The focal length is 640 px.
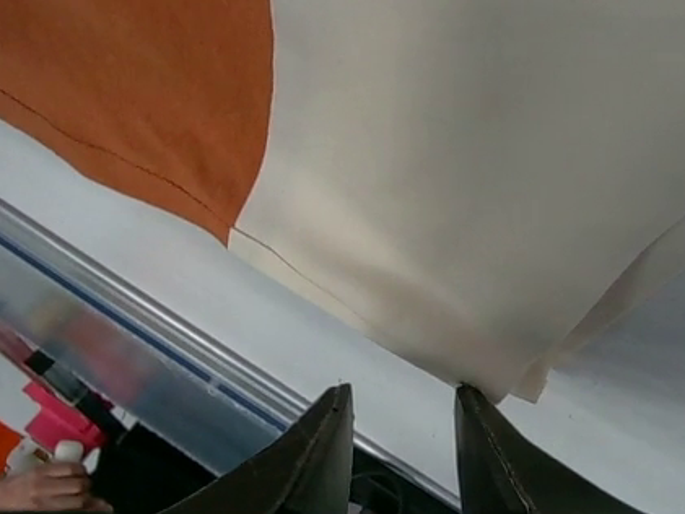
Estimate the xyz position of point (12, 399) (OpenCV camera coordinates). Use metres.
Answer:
(-1.191, 0.518, 2.438)

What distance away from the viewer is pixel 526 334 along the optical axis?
137 millimetres

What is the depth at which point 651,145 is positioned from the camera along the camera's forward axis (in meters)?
0.09

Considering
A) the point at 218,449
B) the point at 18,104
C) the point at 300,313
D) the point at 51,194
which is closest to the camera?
the point at 18,104

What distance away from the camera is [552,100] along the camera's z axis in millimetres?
92

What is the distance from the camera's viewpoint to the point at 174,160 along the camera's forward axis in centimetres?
15.8

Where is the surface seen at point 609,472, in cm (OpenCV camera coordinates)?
(8.0, 6.5, 18.4)

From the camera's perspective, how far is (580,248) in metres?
0.11

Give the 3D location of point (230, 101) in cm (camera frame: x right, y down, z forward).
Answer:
(-2.3, -3.3, 13.8)

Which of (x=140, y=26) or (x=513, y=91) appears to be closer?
(x=513, y=91)

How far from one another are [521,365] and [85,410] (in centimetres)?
100.0

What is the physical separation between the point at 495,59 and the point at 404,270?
0.201 ft

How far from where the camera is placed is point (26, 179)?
1.004ft

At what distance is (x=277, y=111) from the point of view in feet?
0.43

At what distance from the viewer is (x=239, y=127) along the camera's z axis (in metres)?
0.14

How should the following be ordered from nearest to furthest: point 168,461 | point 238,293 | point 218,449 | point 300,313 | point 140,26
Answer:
point 140,26 → point 300,313 → point 238,293 → point 218,449 → point 168,461

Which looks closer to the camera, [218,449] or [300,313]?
[300,313]

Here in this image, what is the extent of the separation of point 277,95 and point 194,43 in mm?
19

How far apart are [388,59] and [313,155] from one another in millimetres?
36

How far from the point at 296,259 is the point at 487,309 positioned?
48 millimetres

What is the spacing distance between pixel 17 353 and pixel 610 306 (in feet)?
3.00

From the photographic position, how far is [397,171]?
0.402 feet
